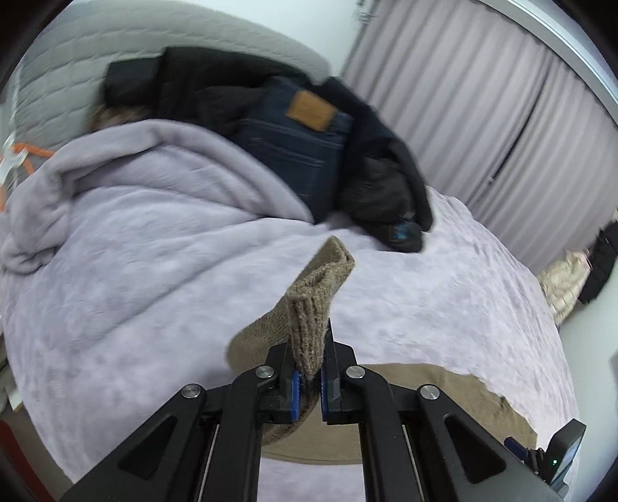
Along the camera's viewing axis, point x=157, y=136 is 27 cm out.
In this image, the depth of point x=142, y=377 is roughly 19 cm.
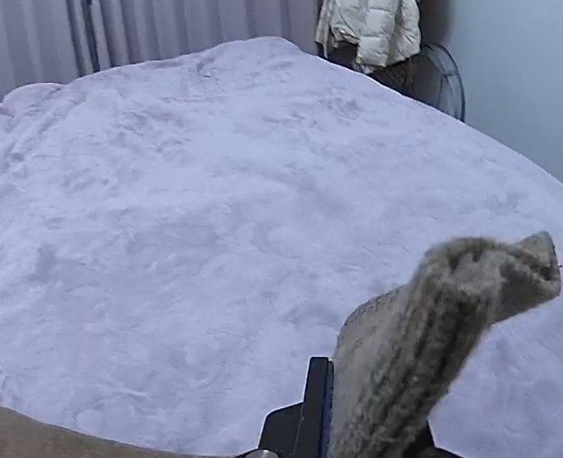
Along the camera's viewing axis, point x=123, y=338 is 35 cm out.
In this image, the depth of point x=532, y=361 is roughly 25 cm.
